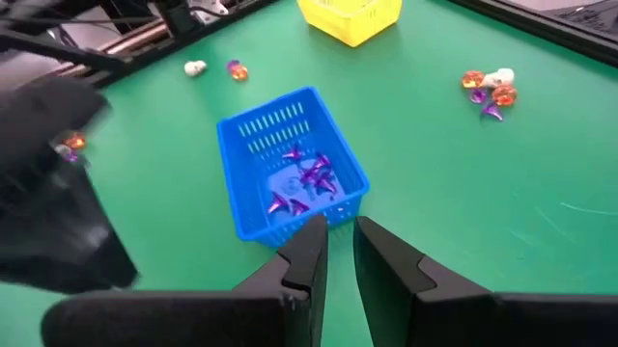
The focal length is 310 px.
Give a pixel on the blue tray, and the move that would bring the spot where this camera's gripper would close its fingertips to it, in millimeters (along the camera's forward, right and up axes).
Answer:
(294, 164), offset (239, -31, 30)

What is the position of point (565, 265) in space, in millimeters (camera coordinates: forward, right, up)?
(225, 183, -66)

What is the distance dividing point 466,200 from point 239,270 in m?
0.215

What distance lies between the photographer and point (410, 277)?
6.3 cm

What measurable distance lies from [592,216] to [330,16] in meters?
0.383

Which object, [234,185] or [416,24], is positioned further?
[416,24]

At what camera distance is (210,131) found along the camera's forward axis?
0.420 m

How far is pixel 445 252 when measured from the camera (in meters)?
0.254

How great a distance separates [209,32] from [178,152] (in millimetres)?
296

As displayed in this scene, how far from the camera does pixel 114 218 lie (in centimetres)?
36.7

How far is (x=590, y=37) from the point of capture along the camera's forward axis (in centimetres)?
35.2

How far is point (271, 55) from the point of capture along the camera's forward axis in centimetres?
49.5

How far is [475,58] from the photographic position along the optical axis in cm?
39.3

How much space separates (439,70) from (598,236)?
9.71 inches

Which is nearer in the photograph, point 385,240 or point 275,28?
point 385,240

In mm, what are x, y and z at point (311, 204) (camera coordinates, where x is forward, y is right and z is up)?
(312, -2, -30)

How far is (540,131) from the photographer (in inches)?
11.96

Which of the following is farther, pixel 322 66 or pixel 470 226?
pixel 322 66
